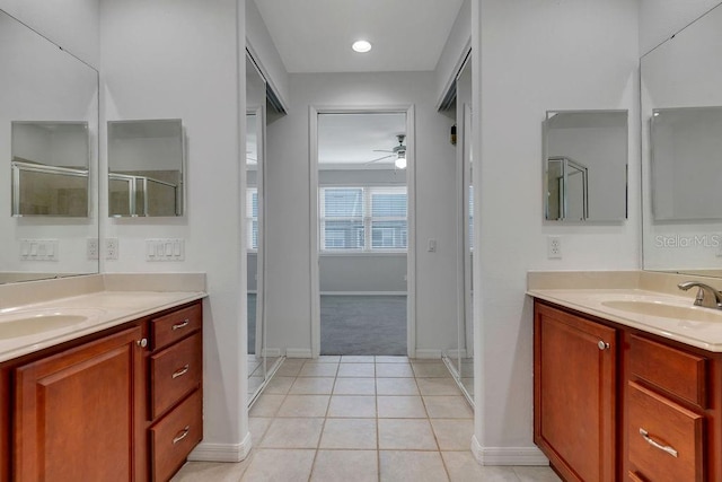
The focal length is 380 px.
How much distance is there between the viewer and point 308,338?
355 centimetres

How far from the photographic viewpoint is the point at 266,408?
2527 millimetres

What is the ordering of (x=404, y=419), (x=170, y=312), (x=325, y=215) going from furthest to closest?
(x=325, y=215) → (x=404, y=419) → (x=170, y=312)

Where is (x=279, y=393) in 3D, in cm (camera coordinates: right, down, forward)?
(-60, 112, 277)

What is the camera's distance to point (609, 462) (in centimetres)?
136

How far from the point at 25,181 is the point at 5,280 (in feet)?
1.38

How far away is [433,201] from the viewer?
3504 mm

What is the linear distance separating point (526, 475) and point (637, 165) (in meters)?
1.66

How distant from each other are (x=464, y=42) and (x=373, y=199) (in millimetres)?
5368

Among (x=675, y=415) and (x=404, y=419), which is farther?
(x=404, y=419)

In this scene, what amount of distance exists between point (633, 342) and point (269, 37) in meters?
2.93

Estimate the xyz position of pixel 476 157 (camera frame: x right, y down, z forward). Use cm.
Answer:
(60, -44, 196)

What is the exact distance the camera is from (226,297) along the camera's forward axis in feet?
6.42

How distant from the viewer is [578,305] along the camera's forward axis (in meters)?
1.52

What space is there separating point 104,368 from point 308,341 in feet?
7.69

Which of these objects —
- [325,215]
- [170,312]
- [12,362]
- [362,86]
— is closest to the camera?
[12,362]

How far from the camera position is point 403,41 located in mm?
2982

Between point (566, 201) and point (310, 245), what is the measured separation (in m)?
2.23

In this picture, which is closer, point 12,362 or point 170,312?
point 12,362

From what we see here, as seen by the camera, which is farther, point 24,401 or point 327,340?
point 327,340

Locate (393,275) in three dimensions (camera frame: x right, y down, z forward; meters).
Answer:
(0.66, 0.72, 7.74)

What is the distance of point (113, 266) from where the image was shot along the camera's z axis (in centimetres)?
199

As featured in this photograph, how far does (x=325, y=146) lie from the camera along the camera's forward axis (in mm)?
6227
